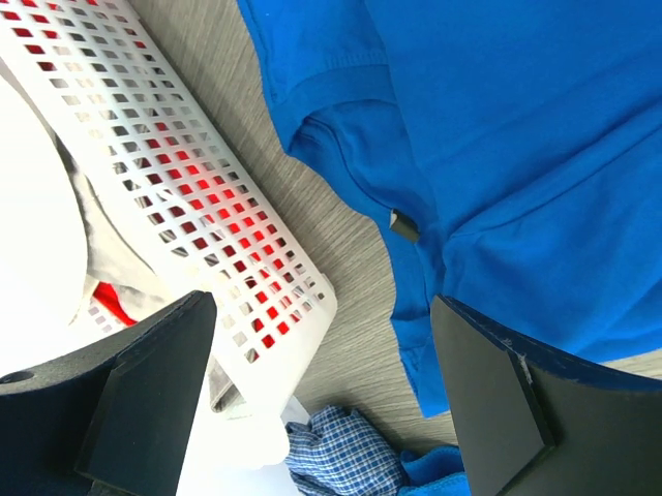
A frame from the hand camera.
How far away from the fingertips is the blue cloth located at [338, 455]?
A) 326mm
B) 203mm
B)
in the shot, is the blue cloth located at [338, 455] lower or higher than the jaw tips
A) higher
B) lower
B)
